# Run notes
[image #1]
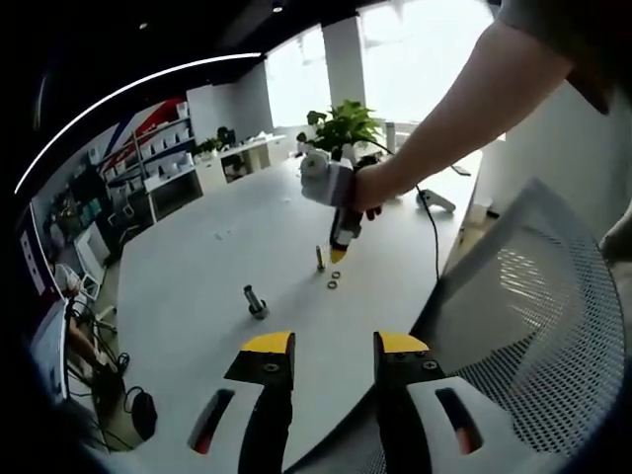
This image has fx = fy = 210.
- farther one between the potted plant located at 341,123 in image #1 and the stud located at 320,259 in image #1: potted plant
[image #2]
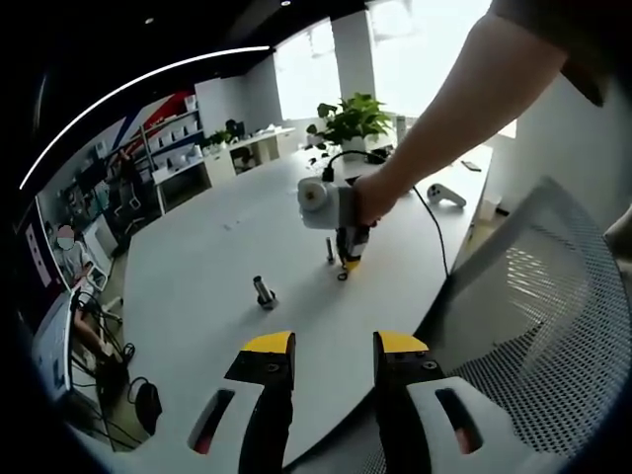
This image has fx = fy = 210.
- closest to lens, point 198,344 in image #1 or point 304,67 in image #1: point 198,344 in image #1
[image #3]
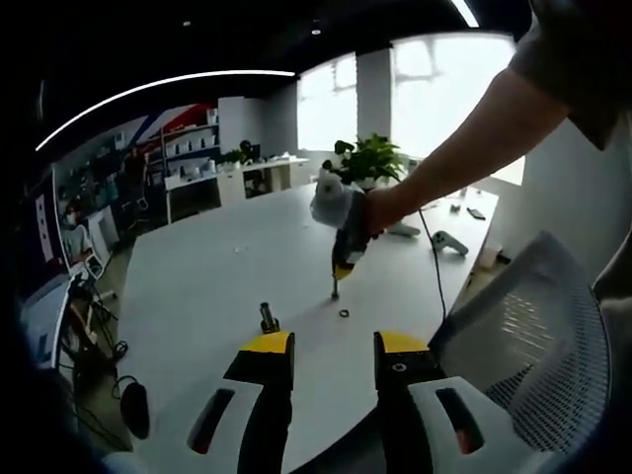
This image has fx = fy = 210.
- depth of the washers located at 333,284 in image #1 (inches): 15.3
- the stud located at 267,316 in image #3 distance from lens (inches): 12.9
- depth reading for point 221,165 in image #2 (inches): 102.6
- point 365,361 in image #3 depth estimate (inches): 11.5
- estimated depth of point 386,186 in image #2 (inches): 10.1
